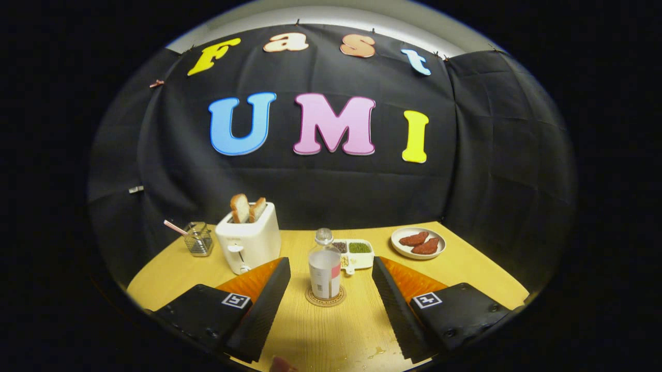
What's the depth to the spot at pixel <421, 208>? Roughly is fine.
0.85 m.
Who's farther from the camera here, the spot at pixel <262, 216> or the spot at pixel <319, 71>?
The spot at pixel <319, 71>.
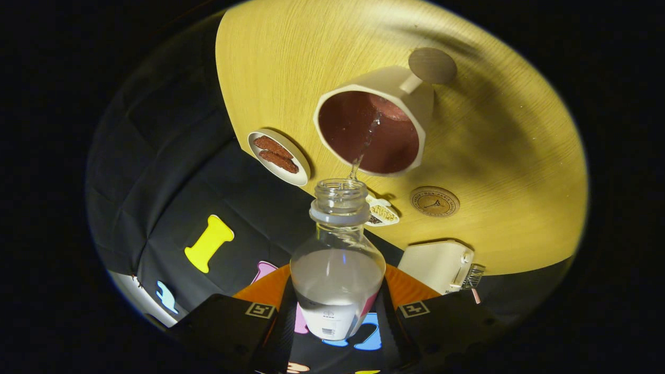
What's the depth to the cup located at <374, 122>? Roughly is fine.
0.17 m.
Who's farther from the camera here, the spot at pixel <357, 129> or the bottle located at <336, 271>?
The spot at pixel <357, 129>.
